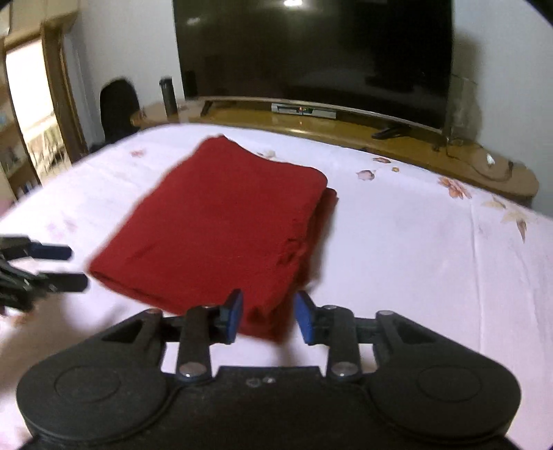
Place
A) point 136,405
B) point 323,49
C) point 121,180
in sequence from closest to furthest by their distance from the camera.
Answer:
point 136,405 → point 121,180 → point 323,49

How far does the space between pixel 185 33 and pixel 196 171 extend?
106.9 cm

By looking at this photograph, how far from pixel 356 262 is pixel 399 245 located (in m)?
0.06

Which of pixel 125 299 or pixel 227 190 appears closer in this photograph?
pixel 125 299

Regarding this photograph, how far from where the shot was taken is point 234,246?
233 millimetres

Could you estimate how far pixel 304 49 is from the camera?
2.505 feet

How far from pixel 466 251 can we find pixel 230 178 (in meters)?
0.31

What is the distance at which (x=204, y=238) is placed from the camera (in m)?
0.24

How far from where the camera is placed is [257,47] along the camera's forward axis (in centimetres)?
82.6

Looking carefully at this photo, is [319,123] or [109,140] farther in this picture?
[109,140]

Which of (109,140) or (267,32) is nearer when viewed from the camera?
(267,32)

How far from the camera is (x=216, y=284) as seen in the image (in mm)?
205

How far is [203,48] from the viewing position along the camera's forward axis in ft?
2.98

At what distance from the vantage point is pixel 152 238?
0.24m

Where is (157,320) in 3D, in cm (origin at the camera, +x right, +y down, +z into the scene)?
(-4.1, 3.1, 8.3)

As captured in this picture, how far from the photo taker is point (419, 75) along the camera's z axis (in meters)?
0.64

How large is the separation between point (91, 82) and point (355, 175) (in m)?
2.60

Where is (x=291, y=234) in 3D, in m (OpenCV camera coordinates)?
(0.020, 0.000, 0.238)

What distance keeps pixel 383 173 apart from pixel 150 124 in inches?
45.76

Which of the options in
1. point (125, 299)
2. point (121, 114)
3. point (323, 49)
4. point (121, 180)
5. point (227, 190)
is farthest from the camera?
point (121, 114)

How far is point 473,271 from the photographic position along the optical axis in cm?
23.1

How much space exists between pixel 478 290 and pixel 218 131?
599mm

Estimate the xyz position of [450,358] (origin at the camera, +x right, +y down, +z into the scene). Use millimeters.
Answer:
(50, 34, 52)
